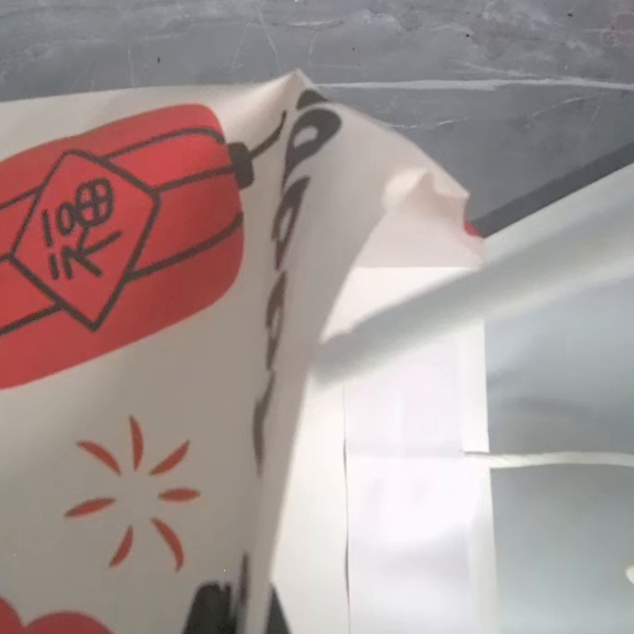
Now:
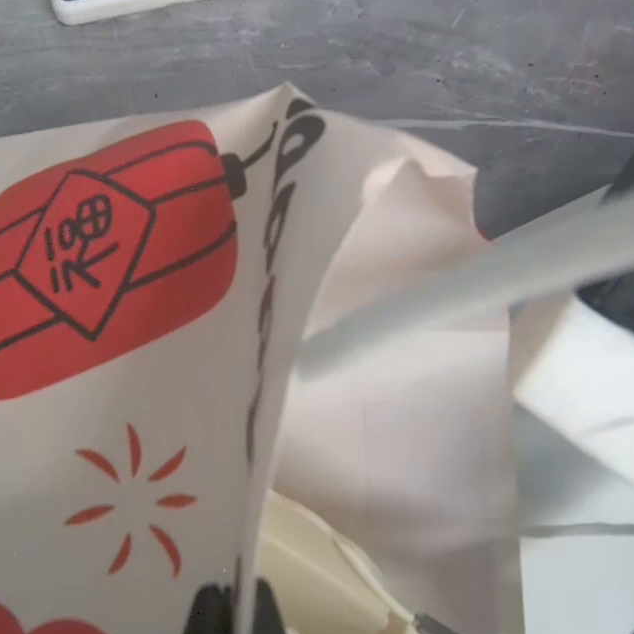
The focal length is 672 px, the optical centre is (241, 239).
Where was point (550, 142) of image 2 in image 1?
[591, 102]
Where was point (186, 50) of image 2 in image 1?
[191, 8]
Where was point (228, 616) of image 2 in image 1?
on the gripper
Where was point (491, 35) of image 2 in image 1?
out of view
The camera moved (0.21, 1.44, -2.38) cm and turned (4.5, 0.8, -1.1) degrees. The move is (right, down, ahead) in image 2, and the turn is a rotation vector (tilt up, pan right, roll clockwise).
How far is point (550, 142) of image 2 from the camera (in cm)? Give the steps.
Same point in image 1: (591, 102)
Lens distortion: small, but non-square pixels can throw off triangulation
Depth ≈ 33.7 cm
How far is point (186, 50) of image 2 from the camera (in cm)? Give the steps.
Same point in image 1: (191, 8)
Lens distortion: small, but non-square pixels can throw off triangulation
Depth ≈ 36.7 cm
